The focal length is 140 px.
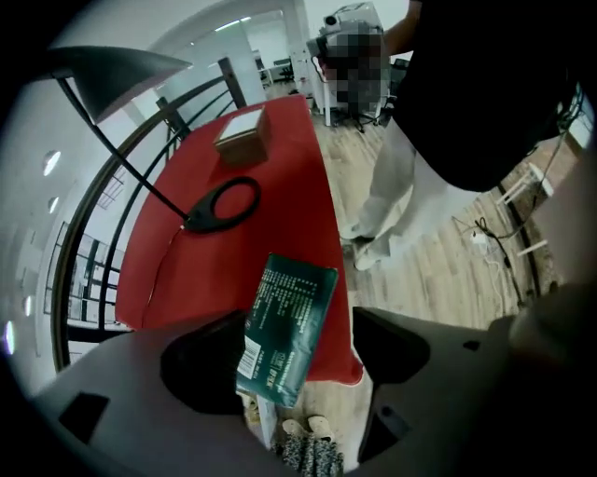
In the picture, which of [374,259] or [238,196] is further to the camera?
[374,259]

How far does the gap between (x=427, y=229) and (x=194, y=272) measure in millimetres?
780

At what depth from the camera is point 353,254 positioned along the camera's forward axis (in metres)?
1.010

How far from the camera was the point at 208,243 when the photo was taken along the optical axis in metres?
0.277

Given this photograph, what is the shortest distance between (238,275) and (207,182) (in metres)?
0.333

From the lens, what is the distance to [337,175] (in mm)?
1288

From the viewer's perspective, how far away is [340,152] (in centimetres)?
141.6

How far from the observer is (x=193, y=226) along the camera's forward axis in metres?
0.284

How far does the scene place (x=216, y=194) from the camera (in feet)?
1.052

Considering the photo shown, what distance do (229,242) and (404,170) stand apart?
1.897 feet

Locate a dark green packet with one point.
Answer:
(288, 326)

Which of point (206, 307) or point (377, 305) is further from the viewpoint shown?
point (377, 305)

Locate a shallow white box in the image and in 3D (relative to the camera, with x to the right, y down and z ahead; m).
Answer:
(242, 136), at (-0.144, -0.255, 0.286)

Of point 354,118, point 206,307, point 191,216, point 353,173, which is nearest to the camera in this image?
point 206,307

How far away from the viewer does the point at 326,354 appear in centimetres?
17.2

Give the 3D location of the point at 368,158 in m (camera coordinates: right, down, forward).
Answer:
(0.743, -0.885, 1.328)

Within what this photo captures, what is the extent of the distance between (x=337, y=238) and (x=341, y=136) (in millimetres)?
1916

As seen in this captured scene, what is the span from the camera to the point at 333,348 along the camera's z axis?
17.4 cm

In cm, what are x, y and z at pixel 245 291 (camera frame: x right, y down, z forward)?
(-9.5, 9.0, 22.5)
